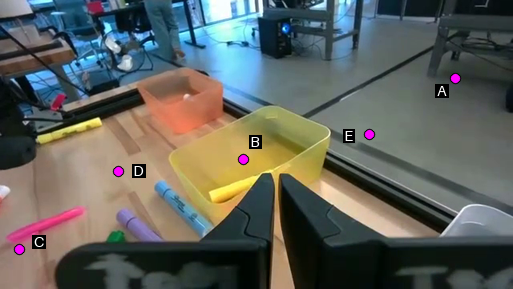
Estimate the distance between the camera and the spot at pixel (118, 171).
0.426 m
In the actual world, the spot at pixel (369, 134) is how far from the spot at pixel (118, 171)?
1.756 m
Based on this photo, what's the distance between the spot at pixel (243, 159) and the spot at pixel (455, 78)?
2.810 m
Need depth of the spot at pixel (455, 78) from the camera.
2.408 m
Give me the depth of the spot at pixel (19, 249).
0.316 m
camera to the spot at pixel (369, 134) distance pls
1.846 m
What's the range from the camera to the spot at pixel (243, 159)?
0.412 m
